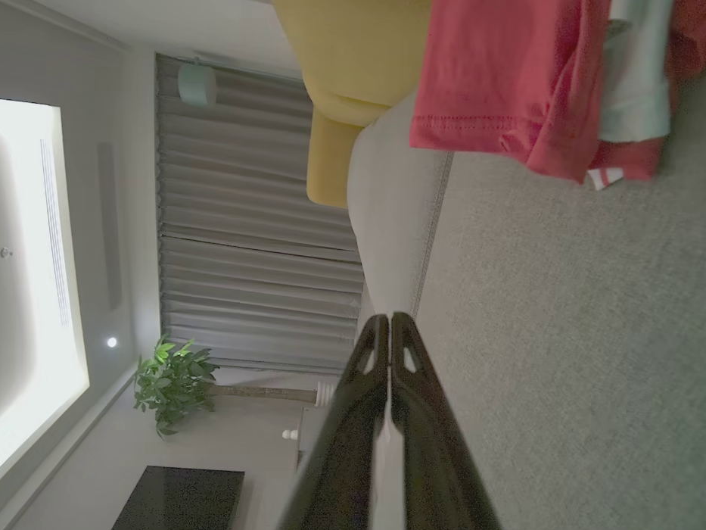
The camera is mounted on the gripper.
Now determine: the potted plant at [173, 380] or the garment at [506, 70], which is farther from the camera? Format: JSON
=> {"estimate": "potted plant"}
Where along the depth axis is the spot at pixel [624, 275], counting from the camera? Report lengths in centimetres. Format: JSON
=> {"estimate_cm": 13.5}
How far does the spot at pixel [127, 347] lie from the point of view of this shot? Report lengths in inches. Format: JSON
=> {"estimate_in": 154.5}
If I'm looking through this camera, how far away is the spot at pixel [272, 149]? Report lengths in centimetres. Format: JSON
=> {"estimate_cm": 359.5}
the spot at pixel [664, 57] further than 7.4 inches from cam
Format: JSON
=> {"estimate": false}
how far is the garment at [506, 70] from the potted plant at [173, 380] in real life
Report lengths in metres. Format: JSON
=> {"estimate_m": 3.554}
